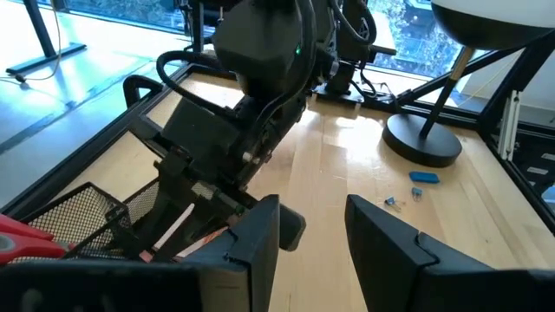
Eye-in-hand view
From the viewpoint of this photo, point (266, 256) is 77 millimeters away.
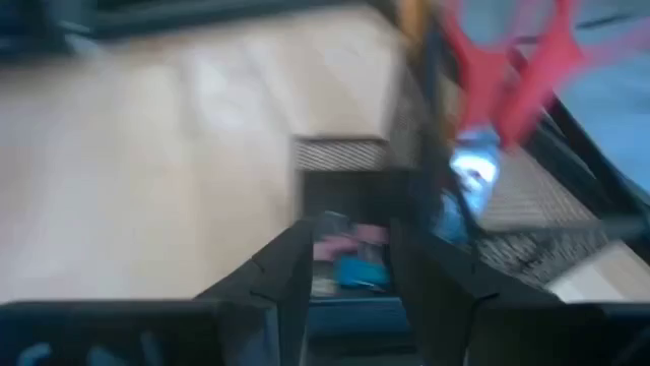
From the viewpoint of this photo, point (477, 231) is 123 millimeters away.
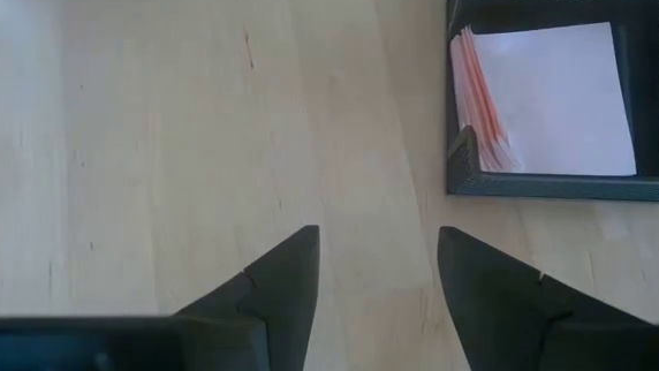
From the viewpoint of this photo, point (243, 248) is 197 millimeters away.
